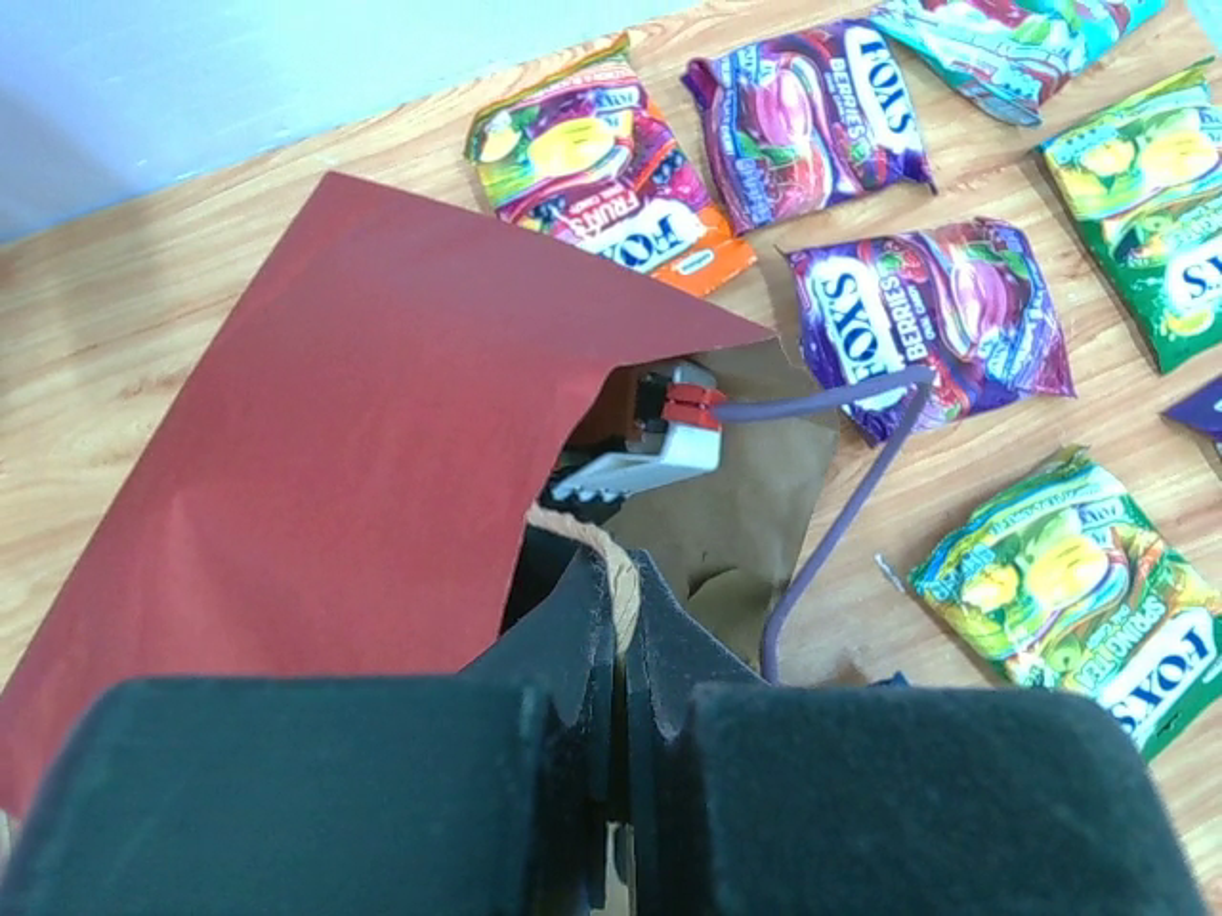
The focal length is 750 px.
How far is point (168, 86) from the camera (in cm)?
42.6
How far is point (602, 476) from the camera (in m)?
0.32
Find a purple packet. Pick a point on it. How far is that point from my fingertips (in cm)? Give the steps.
Where the fingertips would meet: pixel (619, 557), depth ≈ 14.9 cm
Purple packet: pixel (808, 115), depth ≈ 46.4 cm
Forward = object depth - fingertip depth = 46.4 - 14.9 = 31.5 cm
Right of the fingertips ≈ 11.7 cm
Down from the fingertips ≈ -23.7 cm
Distance = sqrt(forward^2 + right^2 + down^2) = sqrt(31.5^2 + 11.7^2 + (-23.7)^2) = 41.1 cm
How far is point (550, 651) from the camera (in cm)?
8.9
